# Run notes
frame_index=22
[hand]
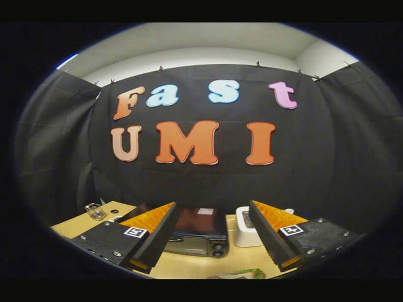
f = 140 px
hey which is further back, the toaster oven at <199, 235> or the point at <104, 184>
The point at <104, 184> is the more distant one.
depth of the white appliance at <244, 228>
Depth: 0.37 m.
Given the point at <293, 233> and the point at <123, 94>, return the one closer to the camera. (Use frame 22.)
It looks like the point at <293, 233> is nearer.
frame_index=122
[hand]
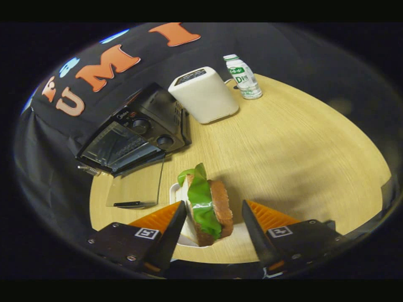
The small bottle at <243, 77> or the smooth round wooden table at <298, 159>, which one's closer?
The smooth round wooden table is closer.
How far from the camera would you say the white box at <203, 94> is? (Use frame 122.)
About 0.28 m from the camera.
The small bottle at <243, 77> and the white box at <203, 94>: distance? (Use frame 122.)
Looks like 0.13 m.
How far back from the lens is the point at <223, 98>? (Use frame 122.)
0.29 m from the camera.
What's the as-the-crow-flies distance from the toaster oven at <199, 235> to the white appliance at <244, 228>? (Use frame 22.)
Around 0.16 m.
